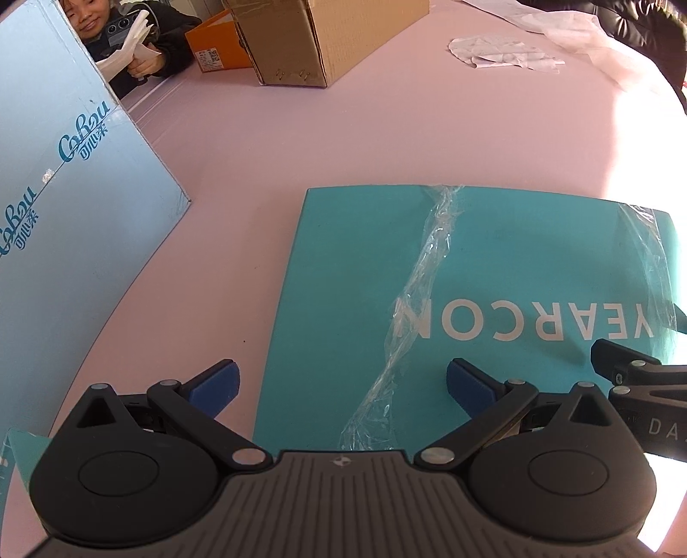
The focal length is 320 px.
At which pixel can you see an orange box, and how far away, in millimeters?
(219, 47), 399 millimeters

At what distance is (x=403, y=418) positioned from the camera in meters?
0.138

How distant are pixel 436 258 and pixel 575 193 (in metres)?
0.158

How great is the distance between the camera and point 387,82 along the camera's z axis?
318 mm

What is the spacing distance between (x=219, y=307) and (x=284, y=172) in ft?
0.438

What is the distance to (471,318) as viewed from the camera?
15.3cm

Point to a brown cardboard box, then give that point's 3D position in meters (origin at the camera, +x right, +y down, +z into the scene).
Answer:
(326, 38), at (-0.018, -0.279, 0.281)

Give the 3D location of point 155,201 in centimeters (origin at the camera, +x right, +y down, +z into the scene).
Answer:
(-16.3, -7.5, 23.9)

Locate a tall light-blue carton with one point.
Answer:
[64, 214]

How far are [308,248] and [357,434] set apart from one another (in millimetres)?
110

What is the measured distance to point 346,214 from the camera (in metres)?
0.198

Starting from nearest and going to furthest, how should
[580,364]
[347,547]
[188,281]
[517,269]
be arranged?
[347,547]
[580,364]
[517,269]
[188,281]

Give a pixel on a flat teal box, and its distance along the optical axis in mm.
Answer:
[493,274], 160 mm

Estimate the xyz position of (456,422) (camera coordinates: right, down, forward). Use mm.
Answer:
(53, 62, 132)

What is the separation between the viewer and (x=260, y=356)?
198mm

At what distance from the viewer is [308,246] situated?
19.3 centimetres

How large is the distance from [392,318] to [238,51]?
1.645 ft

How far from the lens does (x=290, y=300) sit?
0.586ft

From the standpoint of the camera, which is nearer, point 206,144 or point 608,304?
point 608,304

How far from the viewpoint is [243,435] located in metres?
0.176

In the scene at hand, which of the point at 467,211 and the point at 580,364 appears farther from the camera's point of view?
the point at 467,211
